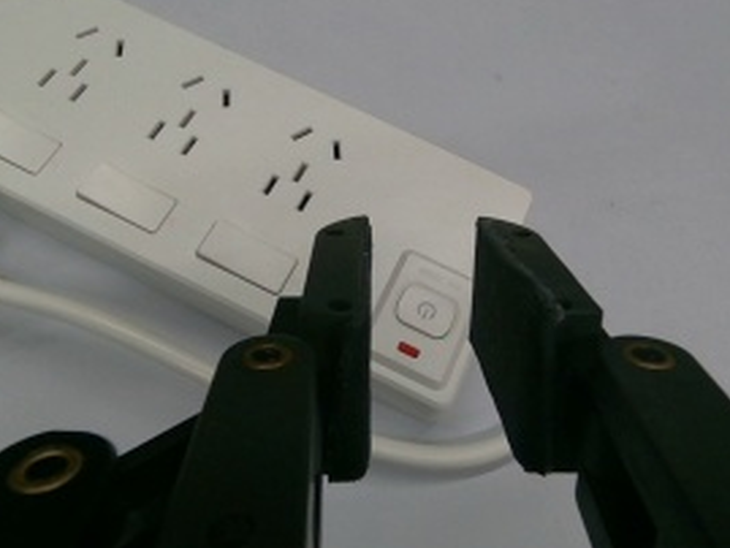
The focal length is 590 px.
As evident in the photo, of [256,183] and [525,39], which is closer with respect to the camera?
[256,183]

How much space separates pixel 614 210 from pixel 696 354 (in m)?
0.063

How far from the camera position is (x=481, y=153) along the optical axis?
24.0cm

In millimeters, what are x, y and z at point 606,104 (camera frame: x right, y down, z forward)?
(107, -75, 256)

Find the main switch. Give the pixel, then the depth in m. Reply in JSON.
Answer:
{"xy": [424, 318], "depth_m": 0.183}

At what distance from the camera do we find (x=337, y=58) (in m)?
0.252

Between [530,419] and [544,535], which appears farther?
[544,535]

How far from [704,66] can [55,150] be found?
27.9 centimetres

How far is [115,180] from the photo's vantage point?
19.3 cm

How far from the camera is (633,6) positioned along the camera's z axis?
0.923 feet

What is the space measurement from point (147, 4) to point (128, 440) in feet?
0.599

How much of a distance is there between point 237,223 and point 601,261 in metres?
0.138

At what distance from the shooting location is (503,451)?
0.188 m

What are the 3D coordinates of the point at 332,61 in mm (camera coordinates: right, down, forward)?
(-14, -91, 251)

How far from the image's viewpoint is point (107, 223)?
18.8 cm

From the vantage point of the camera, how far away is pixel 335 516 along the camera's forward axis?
184 mm

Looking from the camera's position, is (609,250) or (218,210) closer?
(218,210)

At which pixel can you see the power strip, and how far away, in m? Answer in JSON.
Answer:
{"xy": [188, 161], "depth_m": 0.199}

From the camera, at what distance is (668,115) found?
25.8 centimetres
